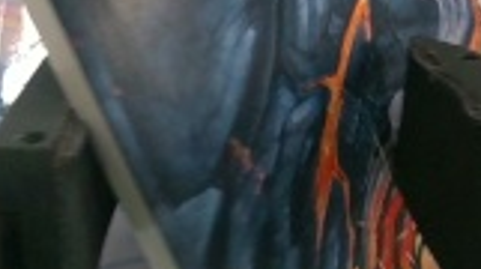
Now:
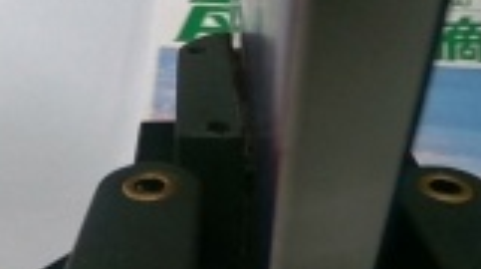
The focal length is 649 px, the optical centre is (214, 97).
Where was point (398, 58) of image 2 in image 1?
moved
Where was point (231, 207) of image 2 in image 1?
moved
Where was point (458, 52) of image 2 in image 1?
out of view
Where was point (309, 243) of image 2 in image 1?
moved
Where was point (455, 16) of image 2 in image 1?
out of view
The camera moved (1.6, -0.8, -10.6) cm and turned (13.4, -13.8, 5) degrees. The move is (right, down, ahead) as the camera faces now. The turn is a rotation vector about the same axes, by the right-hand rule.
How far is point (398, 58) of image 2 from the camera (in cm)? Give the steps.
Match in image 1: it moved, so can't triangulate
Depth ≈ 4.9 cm
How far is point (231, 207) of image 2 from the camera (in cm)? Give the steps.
Match in image 1: it moved, so can't triangulate
Depth ≈ 8.7 cm
